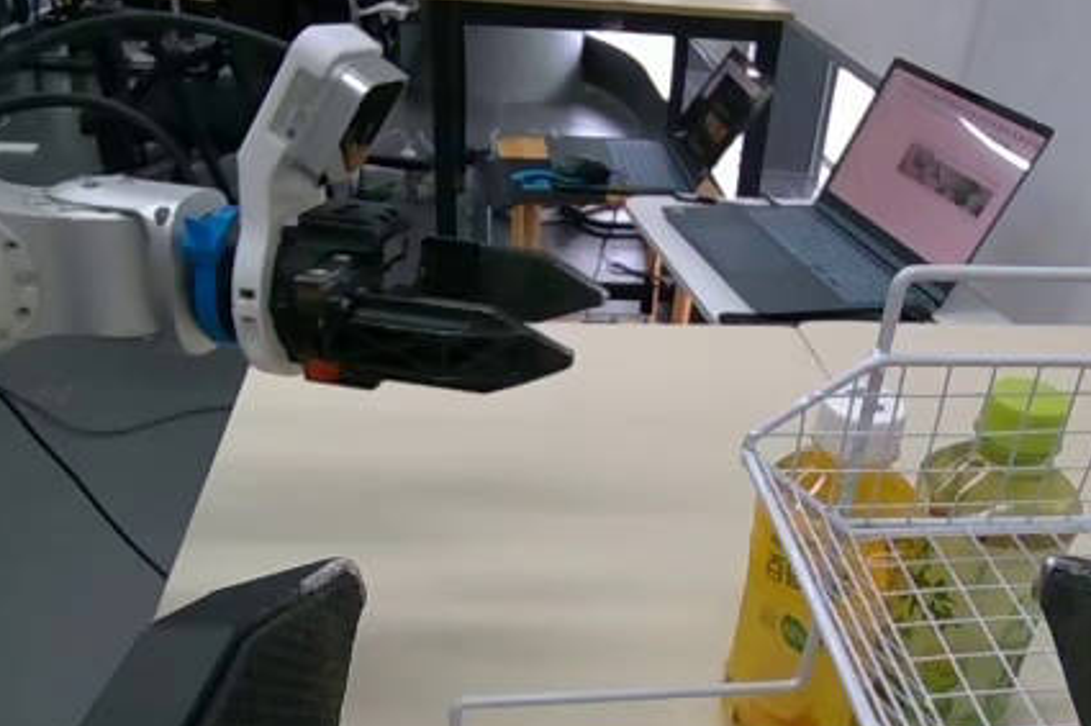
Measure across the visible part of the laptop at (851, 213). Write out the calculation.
Actual size ≈ 35.8 cm
Edges: (735, 291), (1006, 111)
Size in the image = √((1006 − 735)² + (291 − 111)²) = 325 px
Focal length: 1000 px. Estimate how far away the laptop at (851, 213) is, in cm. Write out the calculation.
Depth = focal length × actual size / size in the image = 1000 × 35.8 / 325 = 110.2 cm
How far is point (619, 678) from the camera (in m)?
0.459
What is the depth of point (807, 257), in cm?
111.3
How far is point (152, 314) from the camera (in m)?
0.383
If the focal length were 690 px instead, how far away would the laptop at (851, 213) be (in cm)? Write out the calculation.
Depth = focal length × actual size / size in the image = 690 × 35.8 / 325 = 76.0 cm
